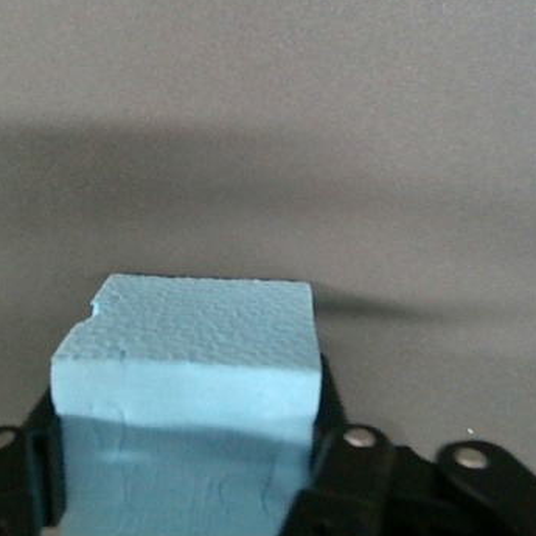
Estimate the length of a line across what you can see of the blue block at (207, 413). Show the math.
True size ≈ 5.2 cm
Edges: (58, 413), (316, 413)
Size in the image = 316 − 58 = 258 px
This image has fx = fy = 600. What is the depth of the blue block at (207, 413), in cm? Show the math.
Depth = focal length × true size ÷ size in the image = 600 × 5.2 ÷ 258 = 12.1 cm
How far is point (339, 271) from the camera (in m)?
0.17
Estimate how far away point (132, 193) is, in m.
0.17
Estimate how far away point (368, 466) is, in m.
0.11
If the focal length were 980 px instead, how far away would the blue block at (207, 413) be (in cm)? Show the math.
Depth = focal length × true size ÷ size in the image = 980 × 5.2 ÷ 258 = 19.8 cm
